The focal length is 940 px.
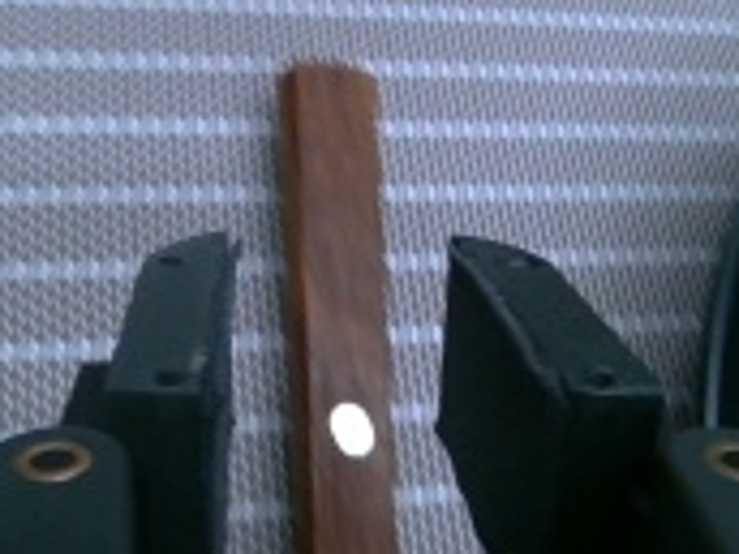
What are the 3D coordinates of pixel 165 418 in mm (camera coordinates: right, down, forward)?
(-16, 11, 72)

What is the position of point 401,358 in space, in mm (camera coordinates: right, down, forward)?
(5, 13, 151)

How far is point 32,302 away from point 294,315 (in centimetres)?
4.0

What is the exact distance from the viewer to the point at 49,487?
64mm

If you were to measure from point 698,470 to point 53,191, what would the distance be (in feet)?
0.357

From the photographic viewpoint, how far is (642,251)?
0.584ft

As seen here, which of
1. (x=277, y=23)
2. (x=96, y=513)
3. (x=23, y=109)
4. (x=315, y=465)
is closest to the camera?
(x=96, y=513)

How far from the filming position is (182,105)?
0.159 metres

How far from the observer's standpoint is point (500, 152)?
0.176 m

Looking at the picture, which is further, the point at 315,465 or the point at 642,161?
the point at 642,161

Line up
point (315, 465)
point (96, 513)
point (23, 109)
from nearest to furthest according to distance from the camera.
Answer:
1. point (96, 513)
2. point (315, 465)
3. point (23, 109)

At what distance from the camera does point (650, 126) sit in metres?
0.190

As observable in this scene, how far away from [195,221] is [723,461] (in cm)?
9.8

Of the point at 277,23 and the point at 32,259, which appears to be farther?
the point at 277,23

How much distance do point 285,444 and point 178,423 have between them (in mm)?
63

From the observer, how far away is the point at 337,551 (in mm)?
129

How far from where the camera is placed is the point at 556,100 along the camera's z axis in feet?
0.608

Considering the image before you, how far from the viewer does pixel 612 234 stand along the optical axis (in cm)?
17.7

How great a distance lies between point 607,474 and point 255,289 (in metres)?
0.081

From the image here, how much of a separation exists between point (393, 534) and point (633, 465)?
0.062 metres

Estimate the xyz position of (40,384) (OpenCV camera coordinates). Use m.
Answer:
(-0.049, 0.016, 0.134)

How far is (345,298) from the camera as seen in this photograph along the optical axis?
0.455 feet

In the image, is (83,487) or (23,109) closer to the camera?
(83,487)
